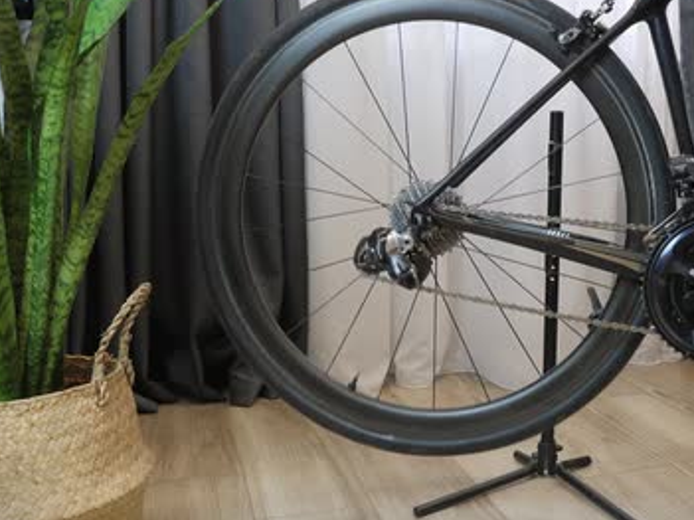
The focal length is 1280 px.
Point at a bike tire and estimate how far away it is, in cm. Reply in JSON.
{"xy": [234, 250], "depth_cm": 171.6}
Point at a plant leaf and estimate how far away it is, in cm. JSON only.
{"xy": [125, 143], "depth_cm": 146.6}
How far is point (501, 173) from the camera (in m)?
2.291
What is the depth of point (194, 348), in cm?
209.5
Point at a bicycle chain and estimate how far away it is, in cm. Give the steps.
Pixel: (534, 309)
Edge pixels: (372, 277), (655, 331)
Size in the image = √((655 - 372)² + (331 - 277)²) = 288 px
Physical size ≈ 37.1 cm
Distance from the camera = focal length × physical size / size in the image = 1280 × 37.1 / 288 = 164.9 cm
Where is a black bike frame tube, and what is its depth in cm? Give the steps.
Pixel: (524, 111)
Edge pixels: (412, 214), (641, 8)
Size in the image = √((641 - 412)² + (214 - 8)²) = 308 px
Physical size ≈ 39.8 cm
Distance from the camera = focal length × physical size / size in the image = 1280 × 39.8 / 308 = 165.4 cm
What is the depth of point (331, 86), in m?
2.183
